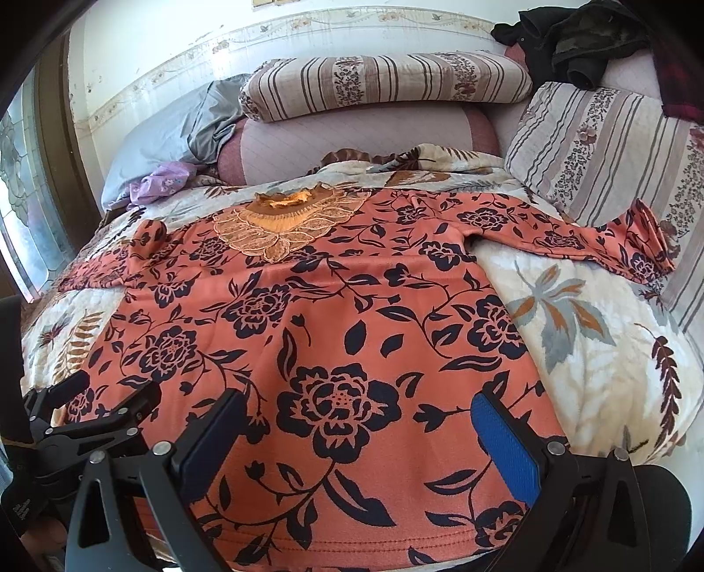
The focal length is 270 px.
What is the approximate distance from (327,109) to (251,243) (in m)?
0.455

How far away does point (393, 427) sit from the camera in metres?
0.154

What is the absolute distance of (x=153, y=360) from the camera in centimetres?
19.9

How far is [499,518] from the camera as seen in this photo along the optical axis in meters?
0.104

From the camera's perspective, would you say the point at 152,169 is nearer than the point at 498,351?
No

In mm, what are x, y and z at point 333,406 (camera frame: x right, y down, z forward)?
(-15, 62, 167)

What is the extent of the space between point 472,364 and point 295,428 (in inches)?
5.14

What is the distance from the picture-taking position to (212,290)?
265mm

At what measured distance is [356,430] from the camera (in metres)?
0.154

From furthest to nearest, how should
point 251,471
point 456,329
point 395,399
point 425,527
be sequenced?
point 456,329 > point 395,399 > point 251,471 > point 425,527

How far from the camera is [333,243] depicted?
0.330 m

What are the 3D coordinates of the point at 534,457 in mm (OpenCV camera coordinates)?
(53, 44, 59)

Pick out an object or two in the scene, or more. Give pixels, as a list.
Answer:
- striped pillow (616, 145)

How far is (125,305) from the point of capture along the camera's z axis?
0.269m

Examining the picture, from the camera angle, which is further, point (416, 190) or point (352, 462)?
point (416, 190)

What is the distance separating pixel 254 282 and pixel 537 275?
310mm

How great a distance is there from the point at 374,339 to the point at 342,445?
0.272ft

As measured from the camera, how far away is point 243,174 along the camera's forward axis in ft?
1.994
